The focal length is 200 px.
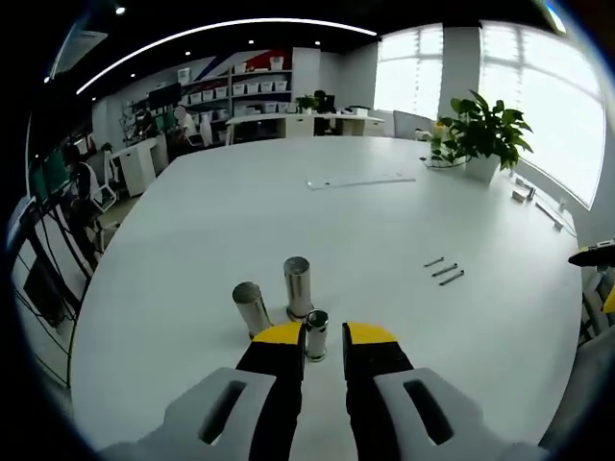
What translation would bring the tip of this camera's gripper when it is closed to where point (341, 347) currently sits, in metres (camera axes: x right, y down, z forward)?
(0.014, 0.038, 0.040)

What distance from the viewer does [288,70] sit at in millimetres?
3760

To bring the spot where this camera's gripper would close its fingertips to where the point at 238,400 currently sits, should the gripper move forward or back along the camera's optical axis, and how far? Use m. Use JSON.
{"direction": "back", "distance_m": 0.070}

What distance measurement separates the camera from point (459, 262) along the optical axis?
0.243 m

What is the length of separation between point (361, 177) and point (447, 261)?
0.299 meters

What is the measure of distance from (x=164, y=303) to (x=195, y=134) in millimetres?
4260

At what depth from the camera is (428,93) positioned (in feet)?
7.469

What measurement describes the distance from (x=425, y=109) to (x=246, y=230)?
11.188 ft

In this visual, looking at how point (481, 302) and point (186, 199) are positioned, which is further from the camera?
point (186, 199)

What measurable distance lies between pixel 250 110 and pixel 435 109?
3.888m

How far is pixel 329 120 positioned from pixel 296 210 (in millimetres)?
3882

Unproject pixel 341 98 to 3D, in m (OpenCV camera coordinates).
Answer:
(0.549, -3.646, 4.549)

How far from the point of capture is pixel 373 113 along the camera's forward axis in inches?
141.88

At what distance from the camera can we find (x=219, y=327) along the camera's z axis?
0.161m

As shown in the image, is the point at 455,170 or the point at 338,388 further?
the point at 455,170

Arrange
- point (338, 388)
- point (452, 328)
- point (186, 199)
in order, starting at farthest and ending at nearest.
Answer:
point (186, 199)
point (452, 328)
point (338, 388)

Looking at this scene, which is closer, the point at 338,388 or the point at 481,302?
the point at 338,388

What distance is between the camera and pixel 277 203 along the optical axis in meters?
0.351

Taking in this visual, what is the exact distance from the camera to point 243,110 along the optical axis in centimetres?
389.5

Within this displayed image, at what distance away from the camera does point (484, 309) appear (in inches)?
6.89

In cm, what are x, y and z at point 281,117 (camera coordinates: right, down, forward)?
(-54.7, -160.4, 242.2)

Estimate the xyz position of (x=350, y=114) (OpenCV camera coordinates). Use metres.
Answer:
(0.514, -2.115, 3.119)

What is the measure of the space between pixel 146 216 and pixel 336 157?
553 mm

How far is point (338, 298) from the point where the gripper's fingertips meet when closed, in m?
0.084

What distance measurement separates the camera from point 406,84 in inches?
101.45

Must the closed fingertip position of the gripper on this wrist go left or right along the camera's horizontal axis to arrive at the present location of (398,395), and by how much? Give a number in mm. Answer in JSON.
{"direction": "right", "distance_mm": 21}

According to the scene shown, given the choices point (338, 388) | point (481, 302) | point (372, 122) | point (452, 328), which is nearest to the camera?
point (338, 388)
